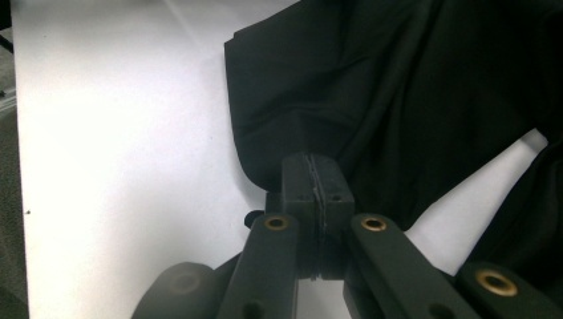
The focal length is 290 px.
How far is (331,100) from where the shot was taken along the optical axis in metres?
0.156

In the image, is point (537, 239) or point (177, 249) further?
point (177, 249)

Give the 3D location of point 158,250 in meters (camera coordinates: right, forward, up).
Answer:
(-0.054, 0.128, -0.041)

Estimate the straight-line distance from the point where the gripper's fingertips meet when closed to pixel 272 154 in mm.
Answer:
25

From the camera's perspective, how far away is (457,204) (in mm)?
129

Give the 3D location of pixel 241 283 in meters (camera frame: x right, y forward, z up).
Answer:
(-0.007, 0.052, -0.023)

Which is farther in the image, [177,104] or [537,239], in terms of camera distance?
[177,104]

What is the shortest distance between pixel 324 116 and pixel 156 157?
0.296 ft

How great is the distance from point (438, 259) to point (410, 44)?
119mm

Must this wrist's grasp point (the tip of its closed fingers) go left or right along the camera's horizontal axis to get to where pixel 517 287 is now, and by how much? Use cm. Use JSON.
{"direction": "right", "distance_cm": 3.4}

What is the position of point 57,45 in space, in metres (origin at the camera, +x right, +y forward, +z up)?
(-0.153, 0.197, 0.078)

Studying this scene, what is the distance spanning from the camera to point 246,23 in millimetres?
196

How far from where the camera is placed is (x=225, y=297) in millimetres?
49

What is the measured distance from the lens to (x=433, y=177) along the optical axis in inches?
4.68

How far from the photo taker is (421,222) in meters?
0.114

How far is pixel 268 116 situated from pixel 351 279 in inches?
3.88

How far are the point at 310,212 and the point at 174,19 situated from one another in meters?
0.188

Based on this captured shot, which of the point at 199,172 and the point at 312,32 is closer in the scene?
the point at 199,172

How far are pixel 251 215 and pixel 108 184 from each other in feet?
0.249

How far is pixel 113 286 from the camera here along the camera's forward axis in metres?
0.121

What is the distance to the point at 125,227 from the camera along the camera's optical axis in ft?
0.437

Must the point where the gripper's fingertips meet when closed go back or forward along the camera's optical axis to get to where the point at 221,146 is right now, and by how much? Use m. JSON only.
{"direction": "forward", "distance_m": 0.038}

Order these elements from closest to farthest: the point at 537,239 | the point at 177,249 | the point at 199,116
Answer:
the point at 537,239, the point at 177,249, the point at 199,116

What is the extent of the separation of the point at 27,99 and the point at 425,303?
22.8 cm

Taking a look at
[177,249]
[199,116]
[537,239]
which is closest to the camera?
[537,239]

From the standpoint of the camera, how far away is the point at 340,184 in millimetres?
83

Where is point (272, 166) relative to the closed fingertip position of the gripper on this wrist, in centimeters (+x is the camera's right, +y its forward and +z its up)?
(-1.2, 1.5, 0.3)
